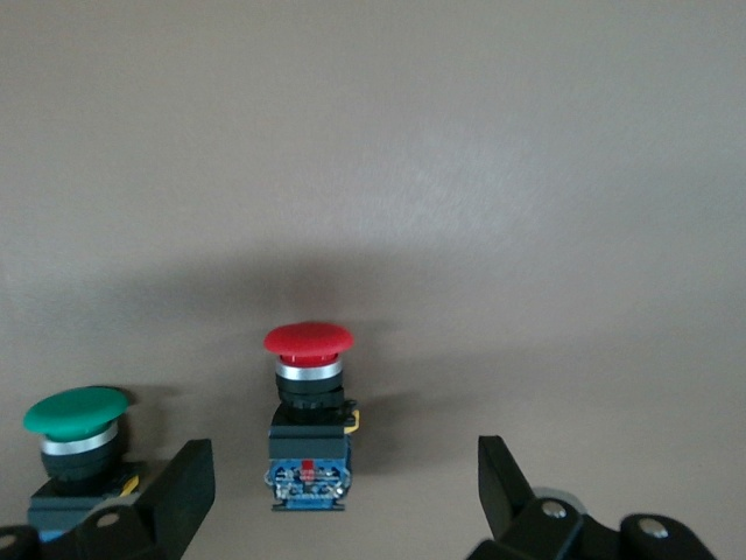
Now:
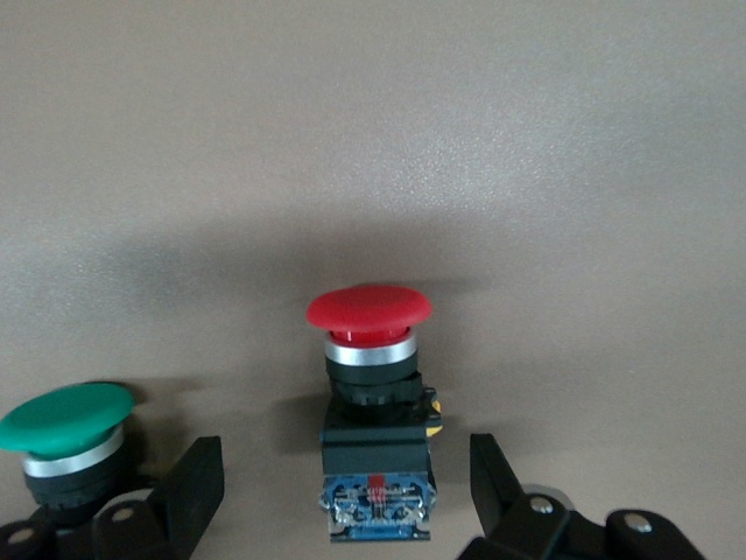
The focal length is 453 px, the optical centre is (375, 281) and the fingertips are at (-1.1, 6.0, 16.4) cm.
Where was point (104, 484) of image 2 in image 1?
[101, 464]
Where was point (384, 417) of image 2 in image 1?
[315, 418]
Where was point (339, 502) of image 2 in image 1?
[279, 480]
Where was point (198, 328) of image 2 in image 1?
[181, 348]
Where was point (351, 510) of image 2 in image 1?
[288, 487]
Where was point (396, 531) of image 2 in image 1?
[320, 503]
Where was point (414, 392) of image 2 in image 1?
[338, 401]
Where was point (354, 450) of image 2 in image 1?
[293, 441]
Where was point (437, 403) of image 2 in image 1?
[356, 410]
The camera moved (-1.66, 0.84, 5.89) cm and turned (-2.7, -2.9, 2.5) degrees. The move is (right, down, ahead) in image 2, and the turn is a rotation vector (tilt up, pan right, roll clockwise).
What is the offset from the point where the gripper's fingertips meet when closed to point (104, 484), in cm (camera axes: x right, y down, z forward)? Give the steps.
Same point in image 1: (101, 464)
Lens distortion: small
Corrected for the turn = (101, 464) rotated by (2.7, 2.9, -2.5) degrees = (143, 446)
Shift in x = 143 - 104 = 39 px
Pixels from centre = 143 - 375 = -232 px
Depth = (focal length × move right - pixels from centre × move ahead) / shift = (453 × (-1.66) - (-232) × 5.89) / 39 = (-751.98 - (-1366.48)) / 39 = 614.5 / 39 = 15.8 cm
Right of the camera ≈ -9.6 cm
Down from the camera ≈ 7.2 cm
Offset = (right, down, depth) - fingertips = (-9.6, 7.2, 15.8) - (-1.1, 6.0, 16.4) = (-8.5, 1.2, -0.6) cm
Would the fingertips close on that exact spot? no
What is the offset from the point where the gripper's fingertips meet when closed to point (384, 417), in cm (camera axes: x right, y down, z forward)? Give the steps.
Same point in image 1: (315, 418)
Lens distortion: small
Corrected for the turn = (315, 418) rotated by (2.7, 2.9, -2.5) degrees = (344, 396)
Shift in x = 344 - 384 = -40 px
Pixels from centre = 344 - 375 = -31 px
Depth = (focal length × move right - pixels from centre × move ahead) / shift = (453 × (-1.66) - (-31) × 5.89) / (-40) = (-751.98 - (-182.59)) / (-40) = -569.39 / (-40) = 14.2 cm
Right of the camera = (x - centre x) × depth / focal length = (384 - 375) × 14.2 / 453 = 0.3 cm
Down from the camera = (y - centre y) × depth / focal length = (417 - 281) × 14.2 / 453 = 4.3 cm
Offset = (right, down, depth) - fingertips = (0.3, 4.3, 14.2) - (-1.1, 6.0, 16.4) = (1.4, -1.7, -2.2) cm
Would the fingertips close on that exact spot? no
